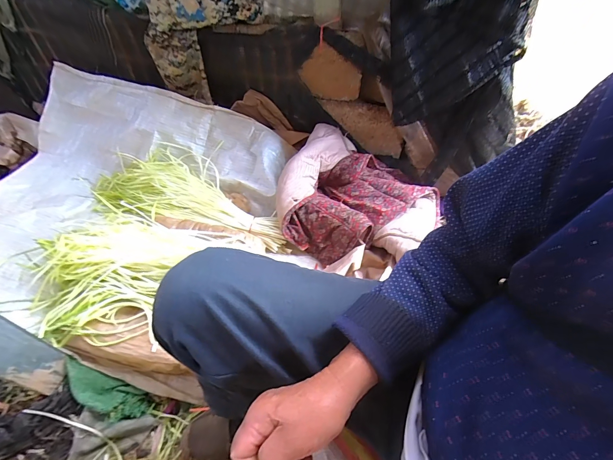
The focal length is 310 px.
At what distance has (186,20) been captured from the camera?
0.816 m

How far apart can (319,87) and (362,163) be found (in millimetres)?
280

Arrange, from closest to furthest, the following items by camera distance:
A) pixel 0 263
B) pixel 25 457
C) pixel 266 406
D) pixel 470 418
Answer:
pixel 470 418
pixel 266 406
pixel 25 457
pixel 0 263

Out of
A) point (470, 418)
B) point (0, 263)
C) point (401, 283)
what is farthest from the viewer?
point (0, 263)

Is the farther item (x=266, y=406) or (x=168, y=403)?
(x=168, y=403)

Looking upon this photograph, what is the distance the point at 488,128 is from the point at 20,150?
5.054 ft

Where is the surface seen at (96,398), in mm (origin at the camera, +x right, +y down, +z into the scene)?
(-447, 358, 653)

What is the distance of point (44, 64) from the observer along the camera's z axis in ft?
3.425

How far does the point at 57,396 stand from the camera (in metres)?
0.655

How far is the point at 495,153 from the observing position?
38.06 inches

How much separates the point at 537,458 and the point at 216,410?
1.554 ft

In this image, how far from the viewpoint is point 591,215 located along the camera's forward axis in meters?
0.178

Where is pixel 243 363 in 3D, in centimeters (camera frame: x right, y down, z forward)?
(-7.2, 15.1, 34.8)

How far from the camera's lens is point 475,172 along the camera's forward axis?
333 mm

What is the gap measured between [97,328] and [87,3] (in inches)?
35.15

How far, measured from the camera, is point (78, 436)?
0.637 m

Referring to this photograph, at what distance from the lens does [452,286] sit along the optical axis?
0.351 metres

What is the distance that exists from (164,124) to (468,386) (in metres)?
0.992

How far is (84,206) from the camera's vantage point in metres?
0.954

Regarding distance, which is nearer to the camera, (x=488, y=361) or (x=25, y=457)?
(x=488, y=361)

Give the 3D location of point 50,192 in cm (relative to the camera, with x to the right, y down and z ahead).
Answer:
(-80.9, -11.7, 97.1)

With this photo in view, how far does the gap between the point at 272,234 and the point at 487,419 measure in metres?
0.667

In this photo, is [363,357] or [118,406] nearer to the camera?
[363,357]
